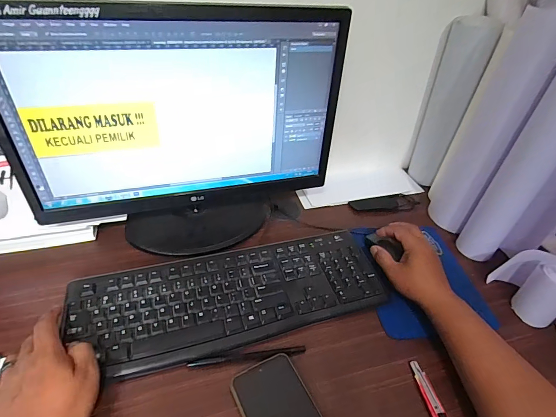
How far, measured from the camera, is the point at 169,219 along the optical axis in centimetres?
59.8

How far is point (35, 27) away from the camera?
0.348 m

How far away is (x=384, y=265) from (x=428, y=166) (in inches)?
12.87

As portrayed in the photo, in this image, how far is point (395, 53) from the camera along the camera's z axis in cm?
62.2

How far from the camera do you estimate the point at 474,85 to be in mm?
596

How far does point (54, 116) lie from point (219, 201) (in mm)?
291

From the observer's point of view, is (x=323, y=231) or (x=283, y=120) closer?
(x=283, y=120)

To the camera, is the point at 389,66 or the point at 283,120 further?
the point at 389,66

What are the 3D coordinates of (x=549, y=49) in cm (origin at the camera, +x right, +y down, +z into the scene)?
(35.2, -20.7, 43.6)

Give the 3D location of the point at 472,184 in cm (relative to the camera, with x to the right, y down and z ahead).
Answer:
(33.6, -4.2, 58.0)

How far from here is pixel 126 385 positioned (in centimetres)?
38.8

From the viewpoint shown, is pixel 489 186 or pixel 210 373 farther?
pixel 489 186

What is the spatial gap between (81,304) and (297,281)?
0.295 meters

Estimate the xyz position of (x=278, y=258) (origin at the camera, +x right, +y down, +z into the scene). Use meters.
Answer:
(0.000, 0.079, 0.534)

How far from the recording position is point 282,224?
0.606 meters

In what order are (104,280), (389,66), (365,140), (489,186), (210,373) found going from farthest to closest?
(365,140) → (389,66) → (489,186) → (104,280) → (210,373)

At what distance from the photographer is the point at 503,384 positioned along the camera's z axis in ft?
1.204

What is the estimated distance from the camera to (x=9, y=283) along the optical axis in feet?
1.620

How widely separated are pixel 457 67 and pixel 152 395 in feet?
2.278

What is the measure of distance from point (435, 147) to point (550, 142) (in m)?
0.245

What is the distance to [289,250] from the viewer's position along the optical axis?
548 millimetres

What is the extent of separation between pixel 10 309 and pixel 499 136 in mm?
757

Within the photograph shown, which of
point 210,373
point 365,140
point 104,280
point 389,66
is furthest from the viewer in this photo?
point 365,140
